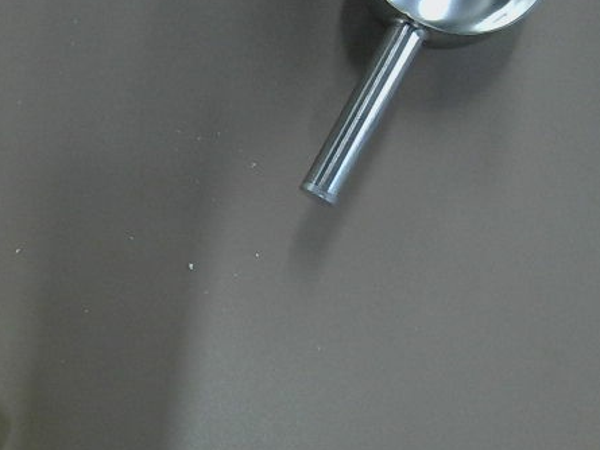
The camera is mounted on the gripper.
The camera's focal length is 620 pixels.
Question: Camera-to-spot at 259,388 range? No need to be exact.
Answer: About 347 millimetres.

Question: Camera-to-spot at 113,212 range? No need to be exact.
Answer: About 341 millimetres.

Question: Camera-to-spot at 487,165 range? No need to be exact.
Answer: About 349 millimetres.

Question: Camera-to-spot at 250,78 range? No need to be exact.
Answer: About 342 millimetres.

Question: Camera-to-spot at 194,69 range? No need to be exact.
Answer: About 341 millimetres.

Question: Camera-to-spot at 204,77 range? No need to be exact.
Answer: About 341 millimetres.

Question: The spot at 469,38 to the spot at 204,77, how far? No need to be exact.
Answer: About 139 millimetres.

